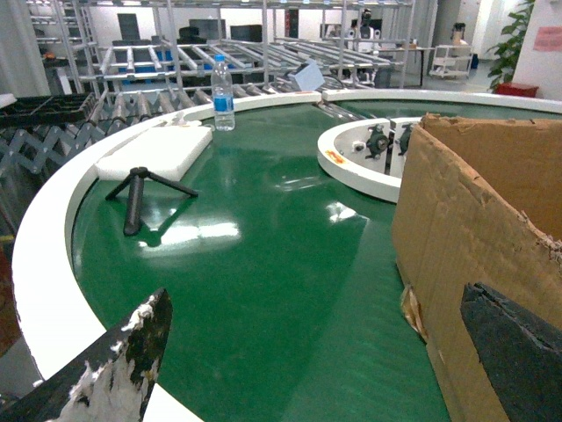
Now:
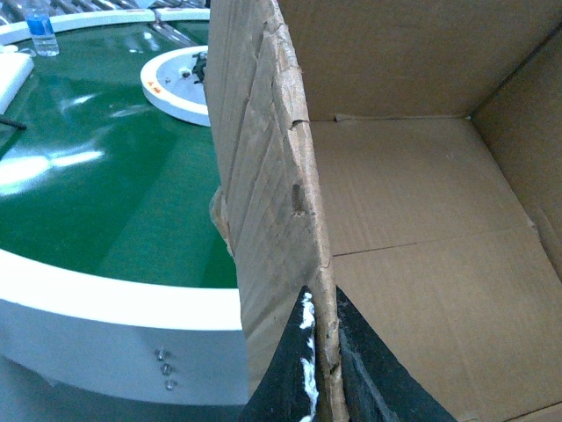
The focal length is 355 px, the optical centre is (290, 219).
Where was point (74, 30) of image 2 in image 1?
[247, 110]
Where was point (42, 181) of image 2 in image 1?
[207, 260]
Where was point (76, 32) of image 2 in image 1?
[249, 111]
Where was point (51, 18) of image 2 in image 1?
[232, 99]
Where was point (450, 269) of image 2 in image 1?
out of view
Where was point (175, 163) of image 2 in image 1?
[368, 250]
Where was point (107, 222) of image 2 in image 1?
[287, 334]
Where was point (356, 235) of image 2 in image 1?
out of view
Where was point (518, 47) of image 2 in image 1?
out of view
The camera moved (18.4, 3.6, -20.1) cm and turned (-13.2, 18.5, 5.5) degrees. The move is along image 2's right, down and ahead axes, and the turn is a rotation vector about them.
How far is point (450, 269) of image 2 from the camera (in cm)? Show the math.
Same point in image 1: out of view, so can't triangulate
Depth by eye: about 30.8 cm
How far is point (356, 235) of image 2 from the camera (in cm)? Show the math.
Same point in image 1: out of view, so can't triangulate
Depth by eye: about 30.5 cm
